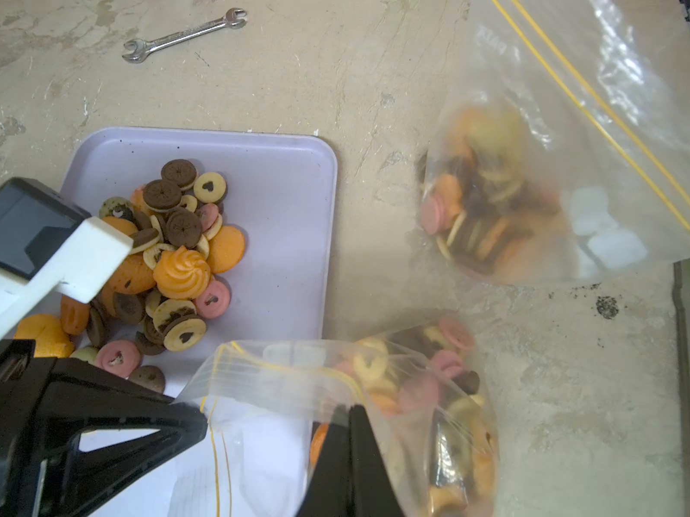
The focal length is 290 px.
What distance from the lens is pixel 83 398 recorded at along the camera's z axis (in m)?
0.137

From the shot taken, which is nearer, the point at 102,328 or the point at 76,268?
the point at 76,268

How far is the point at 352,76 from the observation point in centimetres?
32.8

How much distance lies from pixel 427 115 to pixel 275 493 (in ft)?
1.134

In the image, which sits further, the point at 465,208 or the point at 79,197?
the point at 79,197

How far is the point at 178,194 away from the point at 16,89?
27.5 cm

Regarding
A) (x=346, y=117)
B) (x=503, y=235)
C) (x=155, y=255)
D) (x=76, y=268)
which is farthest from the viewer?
(x=346, y=117)

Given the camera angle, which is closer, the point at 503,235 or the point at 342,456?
the point at 342,456

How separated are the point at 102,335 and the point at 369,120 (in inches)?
12.11

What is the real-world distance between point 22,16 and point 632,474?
78.6cm

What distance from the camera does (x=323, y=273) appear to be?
260 millimetres

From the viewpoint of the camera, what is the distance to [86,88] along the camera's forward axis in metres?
0.337

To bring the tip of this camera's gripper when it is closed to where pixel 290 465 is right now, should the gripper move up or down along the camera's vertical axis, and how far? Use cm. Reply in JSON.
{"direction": "down", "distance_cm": 9.4}

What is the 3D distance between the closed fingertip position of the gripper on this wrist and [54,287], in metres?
0.132

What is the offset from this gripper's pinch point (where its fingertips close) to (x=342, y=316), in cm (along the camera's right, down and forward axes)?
(-0.3, -0.4, 15.6)

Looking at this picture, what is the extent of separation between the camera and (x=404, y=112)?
0.310 m

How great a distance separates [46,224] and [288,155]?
0.208m

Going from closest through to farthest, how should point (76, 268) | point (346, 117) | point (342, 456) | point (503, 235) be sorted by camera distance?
point (342, 456) < point (76, 268) < point (503, 235) < point (346, 117)

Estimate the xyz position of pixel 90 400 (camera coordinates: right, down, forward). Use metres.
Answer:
(-0.120, 0.062, 0.138)

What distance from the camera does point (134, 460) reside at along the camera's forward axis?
0.519 ft

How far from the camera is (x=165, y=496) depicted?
218 mm

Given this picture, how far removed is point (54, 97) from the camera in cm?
33.6

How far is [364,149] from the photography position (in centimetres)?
29.9

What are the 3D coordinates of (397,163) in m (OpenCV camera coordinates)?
(0.054, -0.090, 0.292)

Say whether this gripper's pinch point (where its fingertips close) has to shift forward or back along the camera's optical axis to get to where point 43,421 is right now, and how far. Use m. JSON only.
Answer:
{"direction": "forward", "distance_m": 0.024}

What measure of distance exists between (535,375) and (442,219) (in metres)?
0.139

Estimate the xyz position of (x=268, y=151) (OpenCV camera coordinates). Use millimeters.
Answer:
(-79, -103, 299)
